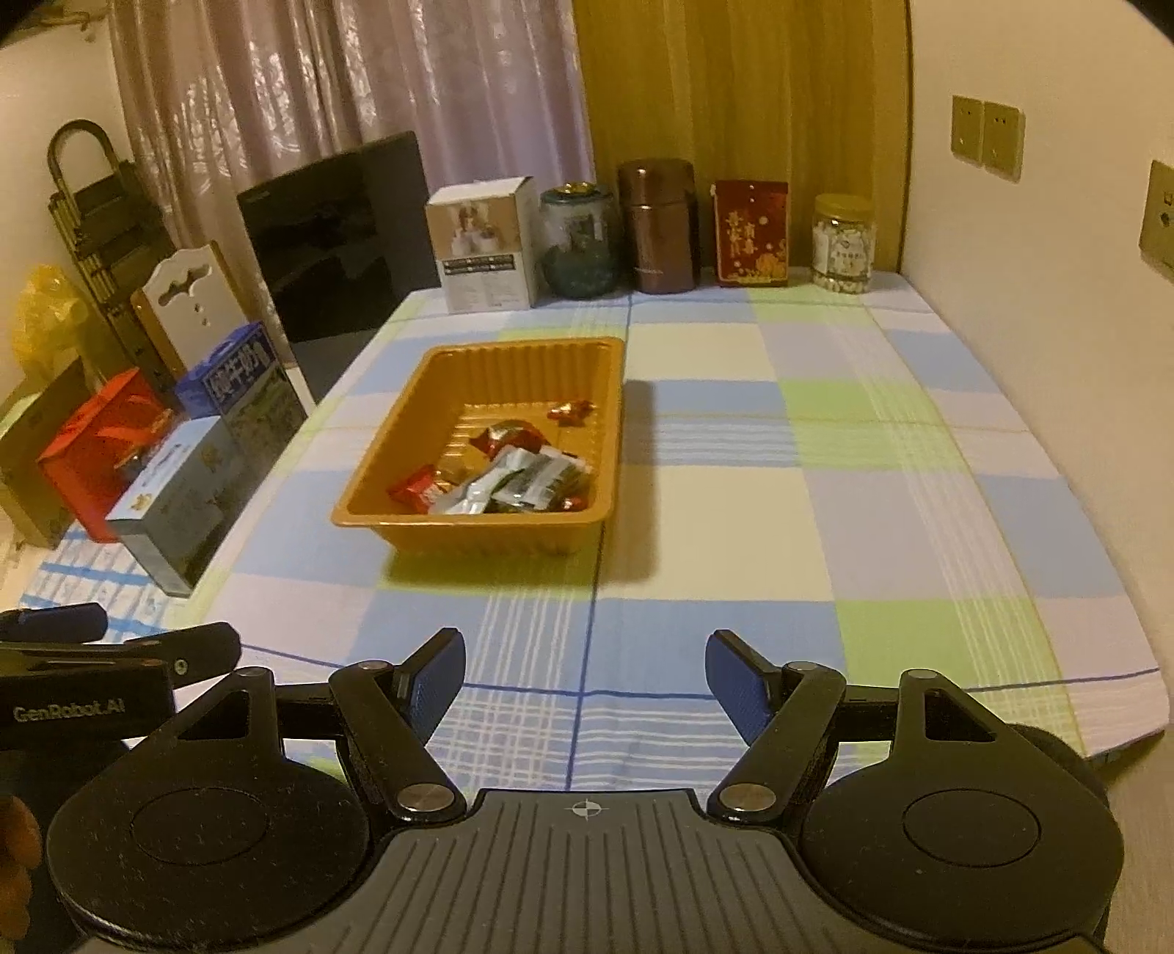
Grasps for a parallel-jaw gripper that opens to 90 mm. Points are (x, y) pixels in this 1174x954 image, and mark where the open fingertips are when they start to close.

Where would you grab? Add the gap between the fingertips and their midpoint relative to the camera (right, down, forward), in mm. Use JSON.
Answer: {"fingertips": [[591, 435], [639, 439]], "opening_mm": 43, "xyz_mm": [27, -61, 474]}

